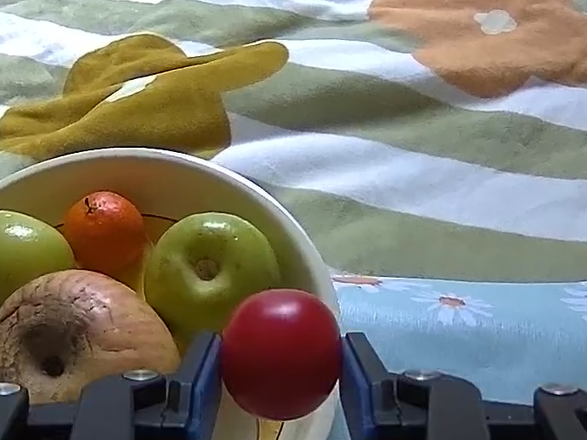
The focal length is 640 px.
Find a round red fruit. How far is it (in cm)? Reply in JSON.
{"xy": [279, 350], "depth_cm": 13.1}
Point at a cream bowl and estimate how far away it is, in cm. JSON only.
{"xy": [309, 252], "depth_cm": 24.2}
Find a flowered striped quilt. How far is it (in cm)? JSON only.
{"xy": [352, 14], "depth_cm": 69.5}
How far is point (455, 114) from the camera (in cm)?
58.1
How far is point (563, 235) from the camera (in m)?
0.484
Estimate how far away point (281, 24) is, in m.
0.690
